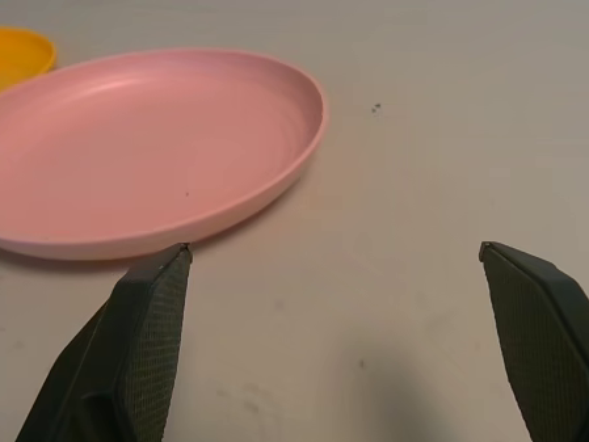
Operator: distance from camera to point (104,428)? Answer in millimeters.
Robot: 78 mm
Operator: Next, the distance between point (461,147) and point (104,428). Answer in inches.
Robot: 9.1 in
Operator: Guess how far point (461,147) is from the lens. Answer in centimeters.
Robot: 26.7 cm
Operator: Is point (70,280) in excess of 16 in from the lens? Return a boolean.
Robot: False
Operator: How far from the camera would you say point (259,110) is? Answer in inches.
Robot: 11.9 in
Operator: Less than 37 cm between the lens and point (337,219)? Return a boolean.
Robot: True
